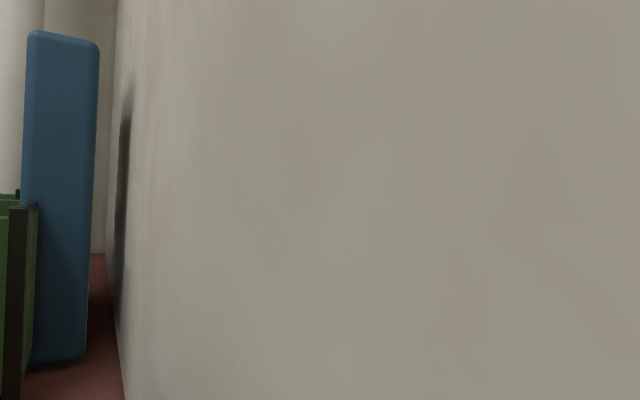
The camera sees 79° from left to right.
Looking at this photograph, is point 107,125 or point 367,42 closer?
point 367,42

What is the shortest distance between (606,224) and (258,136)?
0.274 metres

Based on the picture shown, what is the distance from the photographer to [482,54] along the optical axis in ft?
0.473

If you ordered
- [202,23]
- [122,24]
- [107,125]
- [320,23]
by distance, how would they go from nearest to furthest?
[320,23]
[202,23]
[122,24]
[107,125]

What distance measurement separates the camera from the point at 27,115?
54.55 inches

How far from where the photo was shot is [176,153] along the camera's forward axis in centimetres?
67.5

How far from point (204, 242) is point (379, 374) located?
0.344m

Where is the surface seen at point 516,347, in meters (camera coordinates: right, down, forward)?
(0.065, 0.049, 0.128)

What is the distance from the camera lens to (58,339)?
1466mm

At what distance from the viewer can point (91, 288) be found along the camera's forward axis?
2.502 metres

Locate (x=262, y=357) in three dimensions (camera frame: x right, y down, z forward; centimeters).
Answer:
(-4.6, 12.6, 31.0)

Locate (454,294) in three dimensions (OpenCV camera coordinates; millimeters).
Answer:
(52, 37, 151)

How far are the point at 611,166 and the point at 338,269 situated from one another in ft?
0.468

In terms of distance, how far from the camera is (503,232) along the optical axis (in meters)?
0.134

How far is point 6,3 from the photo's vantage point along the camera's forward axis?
2461 mm

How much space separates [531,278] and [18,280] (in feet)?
4.691

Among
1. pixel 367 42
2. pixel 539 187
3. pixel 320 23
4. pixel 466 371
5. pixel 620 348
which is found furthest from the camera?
pixel 320 23

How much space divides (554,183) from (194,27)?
597 mm

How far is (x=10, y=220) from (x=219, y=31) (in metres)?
1.069

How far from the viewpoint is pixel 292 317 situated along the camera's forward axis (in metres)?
0.268

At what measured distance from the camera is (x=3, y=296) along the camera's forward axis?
114.4 centimetres

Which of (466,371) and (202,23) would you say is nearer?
(466,371)

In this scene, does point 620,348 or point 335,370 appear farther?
point 335,370
